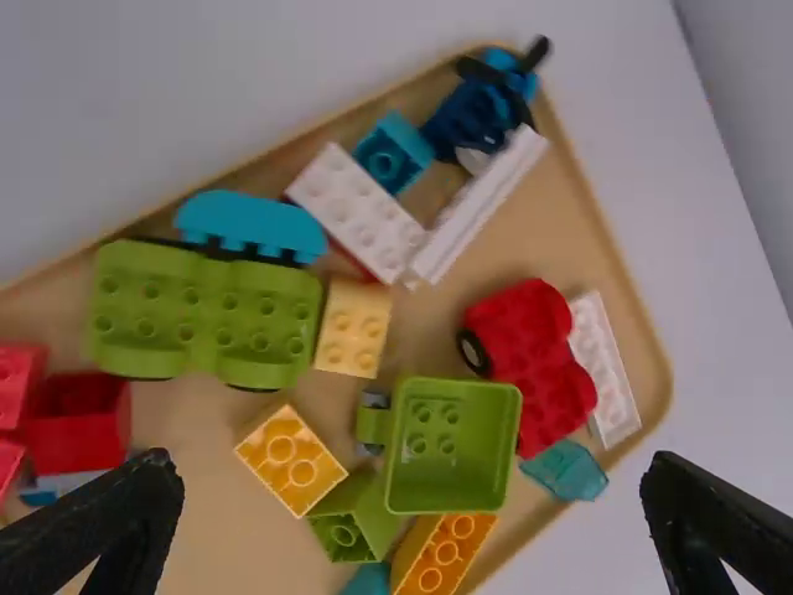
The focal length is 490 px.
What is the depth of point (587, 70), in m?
0.31
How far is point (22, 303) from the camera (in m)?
0.21
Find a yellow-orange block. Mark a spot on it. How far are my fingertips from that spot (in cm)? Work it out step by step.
Where the fingertips would meet: pixel (409, 477), depth ~ 9.5 cm
Yellow-orange block: pixel (291, 460), depth ~ 23.5 cm
Forward = object depth - fingertip depth = 23.5 - 9.5 = 14.0 cm
Right of the fingertips ~ -5.7 cm
Down from the fingertips ~ 4.3 cm
Distance = sqrt(forward**2 + right**2 + down**2) = sqrt(14.0**2 + (-5.7)**2 + 4.3**2) = 15.7 cm
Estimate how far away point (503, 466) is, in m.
0.25
